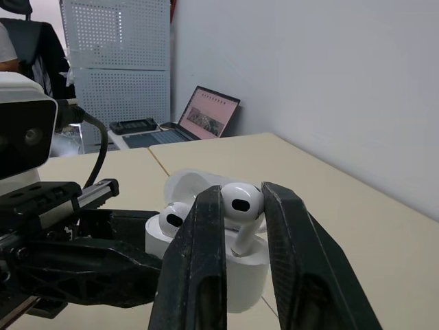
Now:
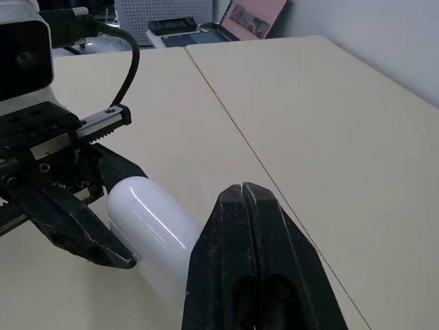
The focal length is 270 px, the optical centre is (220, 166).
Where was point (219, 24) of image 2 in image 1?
[178, 123]
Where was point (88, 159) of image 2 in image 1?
moved
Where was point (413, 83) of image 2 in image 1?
[353, 170]
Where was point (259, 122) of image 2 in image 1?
hidden
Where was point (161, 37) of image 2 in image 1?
[122, 136]
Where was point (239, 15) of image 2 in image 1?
[195, 116]
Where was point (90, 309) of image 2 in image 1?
out of view
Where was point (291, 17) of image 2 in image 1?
[242, 118]
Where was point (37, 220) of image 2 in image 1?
on the gripper
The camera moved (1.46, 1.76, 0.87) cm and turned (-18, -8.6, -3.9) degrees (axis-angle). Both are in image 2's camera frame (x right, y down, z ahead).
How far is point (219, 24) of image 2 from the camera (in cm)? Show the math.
Same point in image 1: (178, 123)
Lens distortion: small
With the camera's turn undone = (178, 123) rotated by (18, 8.6, 3.9) degrees = (223, 27)
Shift in x = 223 - 219 = 4 px, too small to triangulate
Estimated depth ≈ 107.7 cm
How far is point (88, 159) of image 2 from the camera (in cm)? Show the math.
Same point in image 1: it moved, so can't triangulate
Estimated depth ≈ 15.5 cm
